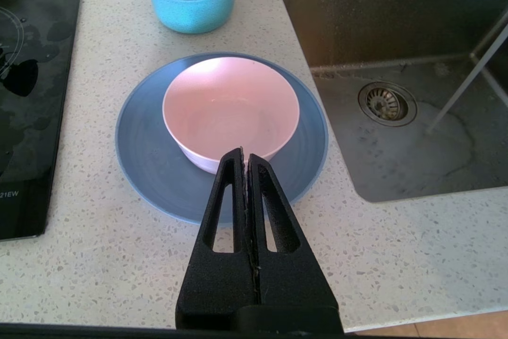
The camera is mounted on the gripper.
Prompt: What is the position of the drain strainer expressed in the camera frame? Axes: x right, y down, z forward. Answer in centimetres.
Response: (34.3, -13.9, 60.0)

